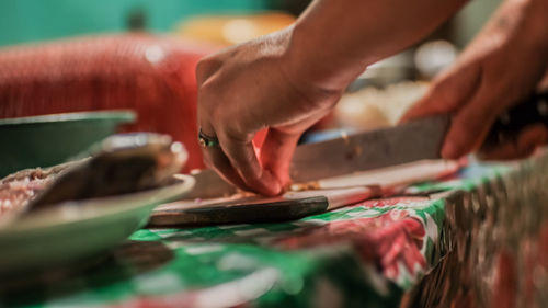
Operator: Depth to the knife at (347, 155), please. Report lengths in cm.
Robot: 61.5 cm
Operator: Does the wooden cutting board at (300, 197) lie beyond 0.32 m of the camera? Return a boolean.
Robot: True
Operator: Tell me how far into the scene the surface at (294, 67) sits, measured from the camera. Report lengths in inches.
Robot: 18.1 in
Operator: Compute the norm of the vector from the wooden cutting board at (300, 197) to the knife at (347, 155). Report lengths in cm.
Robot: 11.5 cm
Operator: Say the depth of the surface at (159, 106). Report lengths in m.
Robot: 0.848 m
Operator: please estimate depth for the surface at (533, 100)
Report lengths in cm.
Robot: 71.0 cm
